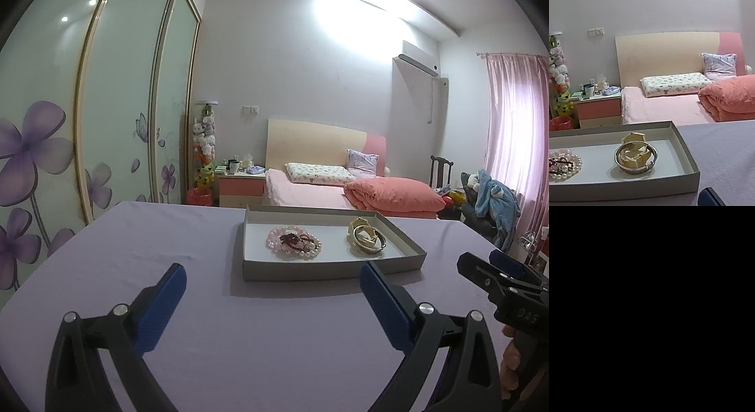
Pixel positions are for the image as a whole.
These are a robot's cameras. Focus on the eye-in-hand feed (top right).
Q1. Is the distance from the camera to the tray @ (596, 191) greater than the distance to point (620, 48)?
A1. No

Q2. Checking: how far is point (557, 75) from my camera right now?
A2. About 2.0 m from the camera.

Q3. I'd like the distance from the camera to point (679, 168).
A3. Looks like 0.3 m.

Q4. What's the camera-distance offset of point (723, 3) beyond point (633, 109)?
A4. Point (723, 3) is farther by 0.6 m.

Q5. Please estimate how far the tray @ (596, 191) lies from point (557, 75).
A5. About 2.0 m, straight-line.

